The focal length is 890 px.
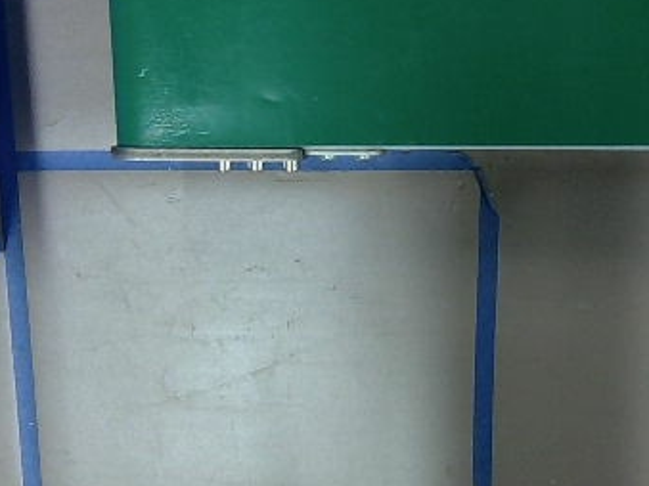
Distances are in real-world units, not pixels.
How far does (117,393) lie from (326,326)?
0.379 feet

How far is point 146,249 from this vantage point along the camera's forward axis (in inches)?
17.96

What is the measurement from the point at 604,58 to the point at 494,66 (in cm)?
4.4

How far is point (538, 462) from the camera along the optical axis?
1.503 ft

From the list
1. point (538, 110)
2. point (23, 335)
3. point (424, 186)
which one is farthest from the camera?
point (23, 335)

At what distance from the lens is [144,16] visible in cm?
36.8

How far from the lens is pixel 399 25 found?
0.361m

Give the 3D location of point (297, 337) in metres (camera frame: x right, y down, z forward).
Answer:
(-0.014, 0.049, 0.458)

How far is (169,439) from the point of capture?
0.472 metres

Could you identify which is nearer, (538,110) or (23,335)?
(538,110)

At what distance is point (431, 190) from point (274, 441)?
0.156m

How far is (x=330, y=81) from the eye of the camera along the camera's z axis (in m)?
0.366

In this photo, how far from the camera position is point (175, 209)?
1.482 ft

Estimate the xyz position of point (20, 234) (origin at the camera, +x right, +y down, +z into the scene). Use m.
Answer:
(-0.153, -0.004, 0.460)

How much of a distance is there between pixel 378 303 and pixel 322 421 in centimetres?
7.0

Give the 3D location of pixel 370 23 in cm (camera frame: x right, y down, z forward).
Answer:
(1.9, -8.8, 36.1)

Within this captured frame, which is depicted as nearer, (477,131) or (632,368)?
(477,131)

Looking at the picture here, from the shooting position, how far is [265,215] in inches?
17.67

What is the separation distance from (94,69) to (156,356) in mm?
147

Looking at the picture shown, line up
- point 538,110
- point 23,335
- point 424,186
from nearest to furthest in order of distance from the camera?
1. point 538,110
2. point 424,186
3. point 23,335

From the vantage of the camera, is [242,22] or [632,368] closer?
[242,22]

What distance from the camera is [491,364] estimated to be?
0.452 m

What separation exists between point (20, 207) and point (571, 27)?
28.0 centimetres
